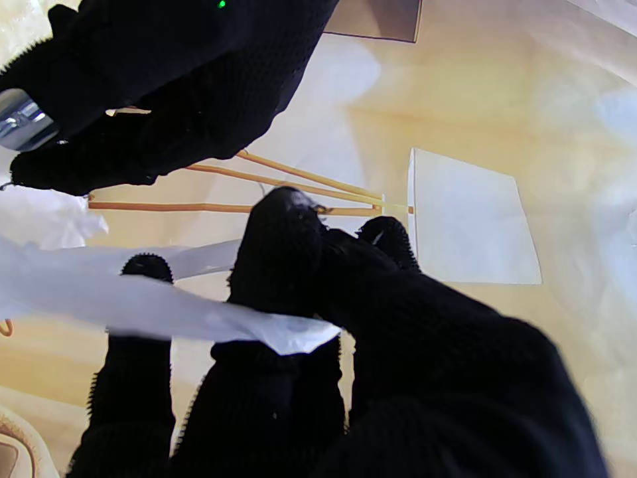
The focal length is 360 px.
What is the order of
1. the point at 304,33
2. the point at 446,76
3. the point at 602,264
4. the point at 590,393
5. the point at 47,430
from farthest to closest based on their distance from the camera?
the point at 446,76 > the point at 602,264 > the point at 590,393 > the point at 47,430 > the point at 304,33

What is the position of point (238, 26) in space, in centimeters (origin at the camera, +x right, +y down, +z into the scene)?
(-2.3, -6.1, 10.3)

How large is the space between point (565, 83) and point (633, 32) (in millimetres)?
291

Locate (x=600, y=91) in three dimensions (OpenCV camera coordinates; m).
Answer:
(0.486, -0.253, 0.624)

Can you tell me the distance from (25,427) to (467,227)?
523mm

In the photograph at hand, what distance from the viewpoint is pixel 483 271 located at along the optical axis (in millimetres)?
449

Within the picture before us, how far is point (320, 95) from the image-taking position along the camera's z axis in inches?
21.83

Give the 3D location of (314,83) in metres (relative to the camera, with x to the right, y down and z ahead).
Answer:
(-0.007, -0.241, 0.564)

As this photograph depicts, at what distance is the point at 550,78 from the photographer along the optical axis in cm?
61.2

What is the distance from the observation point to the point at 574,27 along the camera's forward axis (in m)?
0.686

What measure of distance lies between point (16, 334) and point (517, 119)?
70.9 cm

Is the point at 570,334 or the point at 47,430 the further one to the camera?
the point at 570,334

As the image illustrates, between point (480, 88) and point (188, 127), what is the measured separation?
580 mm

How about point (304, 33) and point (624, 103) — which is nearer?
point (304, 33)

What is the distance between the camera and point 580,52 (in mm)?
659

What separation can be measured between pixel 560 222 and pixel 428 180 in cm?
18.7

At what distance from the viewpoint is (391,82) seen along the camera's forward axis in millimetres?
570

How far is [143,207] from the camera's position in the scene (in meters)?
0.479

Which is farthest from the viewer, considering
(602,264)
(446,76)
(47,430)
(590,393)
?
(446,76)

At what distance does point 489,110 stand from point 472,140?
7.1 centimetres

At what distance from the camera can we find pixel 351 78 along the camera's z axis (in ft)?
1.868

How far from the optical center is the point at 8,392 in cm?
34.0

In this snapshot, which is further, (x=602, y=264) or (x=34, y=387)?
(x=602, y=264)
